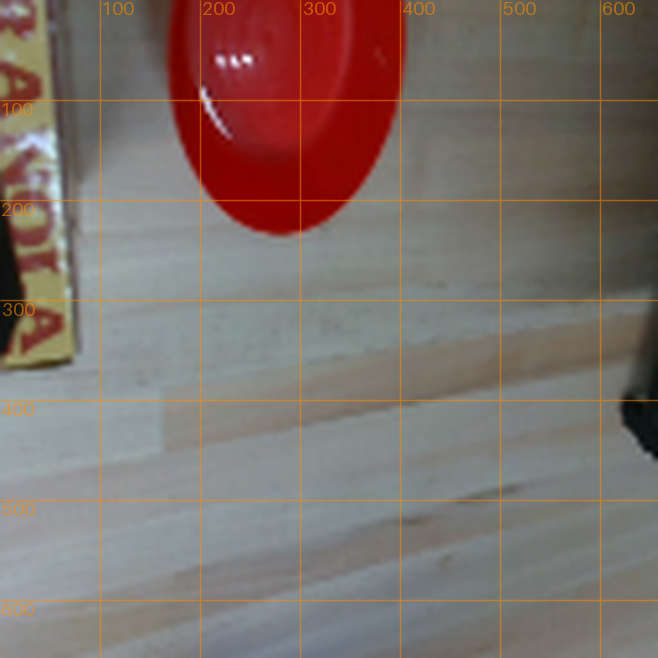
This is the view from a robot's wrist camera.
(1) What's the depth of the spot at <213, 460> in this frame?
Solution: 40.2 centimetres.
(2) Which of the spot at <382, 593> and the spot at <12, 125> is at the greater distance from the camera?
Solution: The spot at <382, 593>.
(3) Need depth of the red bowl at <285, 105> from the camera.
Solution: 35.0 centimetres.
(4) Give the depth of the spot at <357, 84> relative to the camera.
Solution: 35.1 centimetres.
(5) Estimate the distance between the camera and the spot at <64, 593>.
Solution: 39.5 centimetres.
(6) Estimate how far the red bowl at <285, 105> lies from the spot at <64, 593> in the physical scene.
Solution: 26.0 centimetres.
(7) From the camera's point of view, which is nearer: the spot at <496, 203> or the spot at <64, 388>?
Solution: The spot at <64, 388>.
